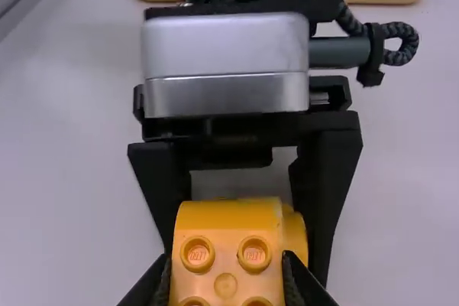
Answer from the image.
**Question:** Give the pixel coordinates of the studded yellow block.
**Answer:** [227, 284]

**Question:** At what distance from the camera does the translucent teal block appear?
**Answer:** I can't spot any translucent teal block.

